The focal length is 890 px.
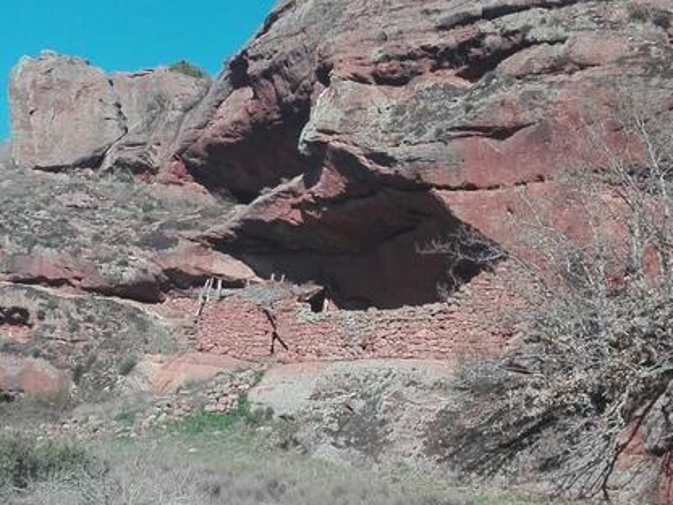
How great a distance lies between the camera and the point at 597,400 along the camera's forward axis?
36.3 feet

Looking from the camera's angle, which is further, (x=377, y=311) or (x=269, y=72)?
(x=269, y=72)

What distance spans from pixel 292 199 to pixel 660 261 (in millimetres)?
9825

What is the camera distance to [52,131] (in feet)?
114

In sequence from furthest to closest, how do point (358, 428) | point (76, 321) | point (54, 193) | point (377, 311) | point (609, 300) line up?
point (54, 193), point (76, 321), point (377, 311), point (358, 428), point (609, 300)

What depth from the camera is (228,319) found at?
2020cm

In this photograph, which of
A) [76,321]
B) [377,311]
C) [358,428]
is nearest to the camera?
[358,428]

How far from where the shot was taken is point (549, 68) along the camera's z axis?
627 inches

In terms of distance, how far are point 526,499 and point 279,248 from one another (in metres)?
12.9

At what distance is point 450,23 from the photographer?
59.1ft

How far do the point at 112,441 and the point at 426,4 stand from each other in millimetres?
10974

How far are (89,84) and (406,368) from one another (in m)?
24.5

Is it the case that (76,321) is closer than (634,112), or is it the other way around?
(634,112)

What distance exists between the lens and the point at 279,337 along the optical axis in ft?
63.9

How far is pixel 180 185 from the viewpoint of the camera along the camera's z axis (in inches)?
1099

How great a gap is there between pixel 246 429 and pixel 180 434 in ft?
5.74

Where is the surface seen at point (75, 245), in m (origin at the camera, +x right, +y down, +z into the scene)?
(-7.03, -0.19, 23.45)

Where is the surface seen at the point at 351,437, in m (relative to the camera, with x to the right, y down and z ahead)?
(0.22, 2.91, 13.91)

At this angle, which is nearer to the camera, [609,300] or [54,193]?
[609,300]

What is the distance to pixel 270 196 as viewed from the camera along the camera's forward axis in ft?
67.5

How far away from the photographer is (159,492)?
9.46 meters

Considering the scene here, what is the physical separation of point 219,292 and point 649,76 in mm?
11746

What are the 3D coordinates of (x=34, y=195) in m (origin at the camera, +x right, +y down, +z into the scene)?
(-9.22, -1.75, 26.61)
